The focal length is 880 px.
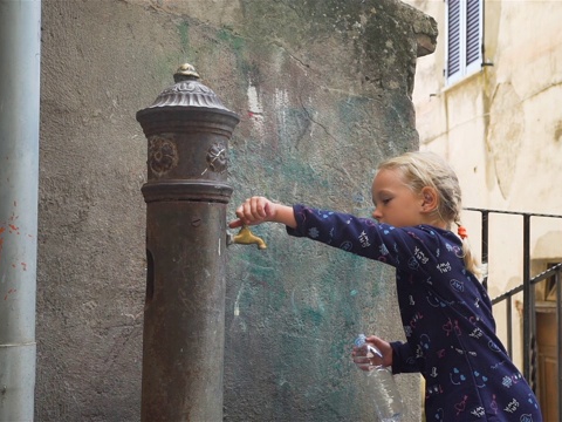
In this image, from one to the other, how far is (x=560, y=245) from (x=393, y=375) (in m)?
5.15

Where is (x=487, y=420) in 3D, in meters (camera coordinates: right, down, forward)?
(0.54, 0.54, 2.27)

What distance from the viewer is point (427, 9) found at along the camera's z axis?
11691 mm

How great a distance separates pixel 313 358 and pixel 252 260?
0.44 m

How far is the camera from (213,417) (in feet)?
7.17

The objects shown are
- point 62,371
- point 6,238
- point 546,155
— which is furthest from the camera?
point 546,155

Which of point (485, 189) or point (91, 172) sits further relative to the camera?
point (485, 189)

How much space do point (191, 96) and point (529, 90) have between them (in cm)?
735

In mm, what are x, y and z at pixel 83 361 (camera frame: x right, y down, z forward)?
(-626, 478, 2786)

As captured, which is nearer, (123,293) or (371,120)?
(123,293)

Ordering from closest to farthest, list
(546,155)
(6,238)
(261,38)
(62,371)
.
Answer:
1. (6,238)
2. (62,371)
3. (261,38)
4. (546,155)

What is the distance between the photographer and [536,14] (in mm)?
8793

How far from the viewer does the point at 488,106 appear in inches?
388

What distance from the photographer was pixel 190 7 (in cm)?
309

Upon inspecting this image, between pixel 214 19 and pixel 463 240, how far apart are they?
1.27 m

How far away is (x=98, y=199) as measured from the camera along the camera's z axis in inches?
112

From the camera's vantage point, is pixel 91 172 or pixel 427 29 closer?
pixel 91 172

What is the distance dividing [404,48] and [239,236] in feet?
5.39

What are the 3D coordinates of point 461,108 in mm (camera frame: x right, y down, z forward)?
(2186, -1238, 10555)

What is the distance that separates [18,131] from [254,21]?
119 cm

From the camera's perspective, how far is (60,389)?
2.74m

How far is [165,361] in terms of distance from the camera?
2.14 meters

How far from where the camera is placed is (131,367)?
9.42 ft
